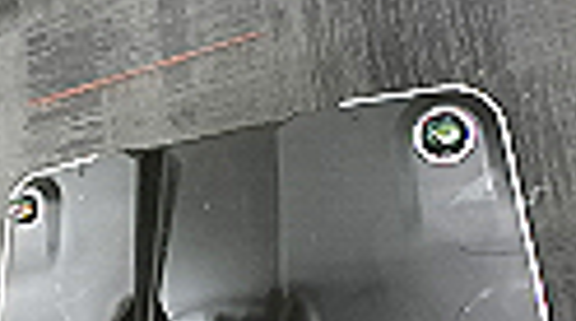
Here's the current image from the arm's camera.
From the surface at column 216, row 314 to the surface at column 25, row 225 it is 30.2 centimeters.
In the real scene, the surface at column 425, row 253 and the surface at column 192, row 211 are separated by 29.0 centimeters, point to point.
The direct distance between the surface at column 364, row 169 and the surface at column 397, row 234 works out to 7.3 centimeters.
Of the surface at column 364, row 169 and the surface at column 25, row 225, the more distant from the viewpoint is the surface at column 25, row 225.
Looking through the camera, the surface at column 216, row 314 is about 46.2 centimeters away.
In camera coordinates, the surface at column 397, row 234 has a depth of 38.5 centimeters.
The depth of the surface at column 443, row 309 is 35.4 centimeters.
